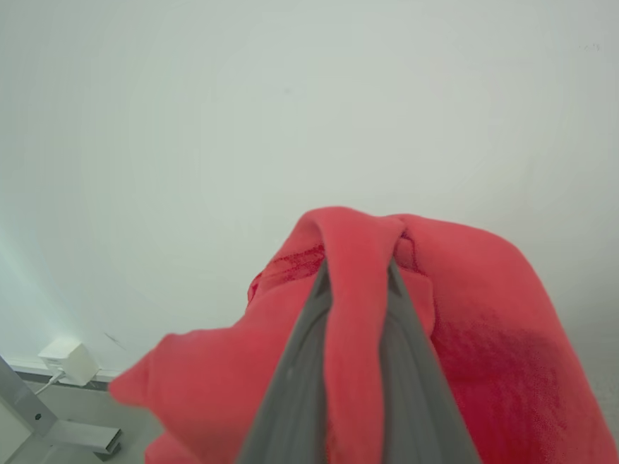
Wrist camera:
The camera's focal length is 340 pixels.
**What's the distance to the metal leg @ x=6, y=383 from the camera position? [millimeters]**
570 millimeters from the camera.

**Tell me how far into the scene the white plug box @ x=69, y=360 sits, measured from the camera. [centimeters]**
Around 70.7 centimeters.

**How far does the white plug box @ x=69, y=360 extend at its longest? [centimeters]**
around 11.5 centimeters

